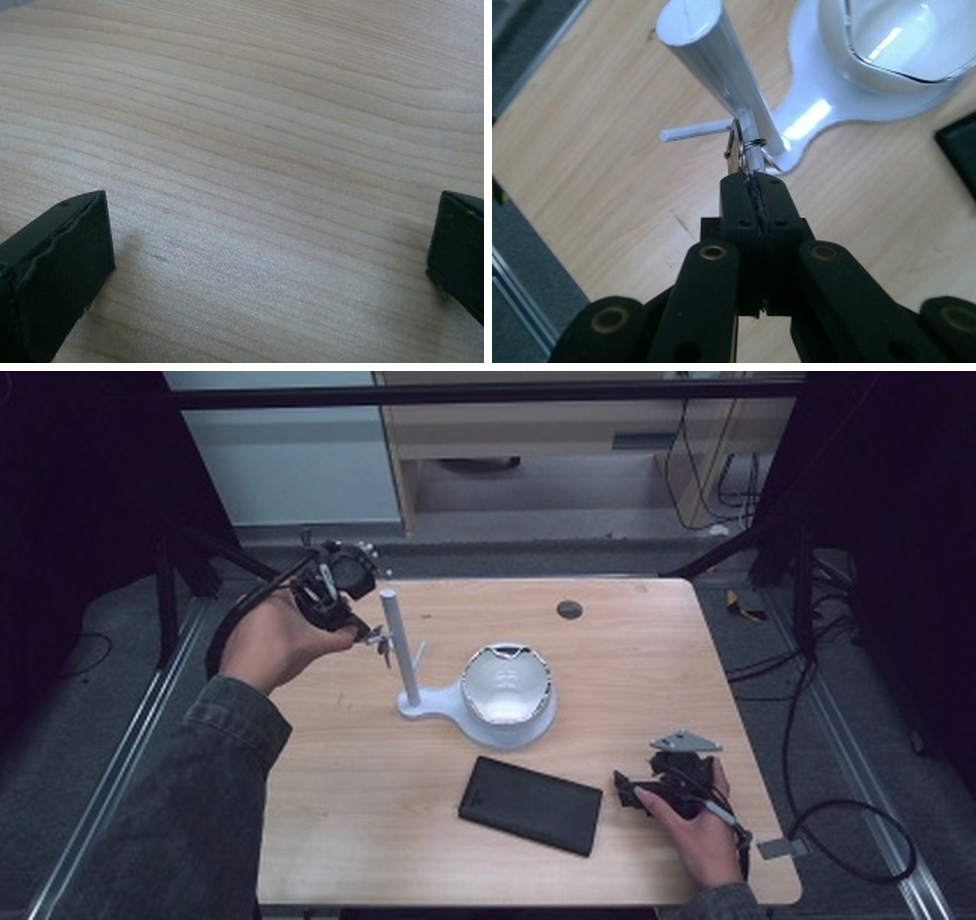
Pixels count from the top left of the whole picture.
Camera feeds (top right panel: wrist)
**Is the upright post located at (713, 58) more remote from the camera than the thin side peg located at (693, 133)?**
no

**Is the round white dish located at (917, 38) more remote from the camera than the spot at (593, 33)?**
no

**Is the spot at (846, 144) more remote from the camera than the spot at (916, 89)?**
yes

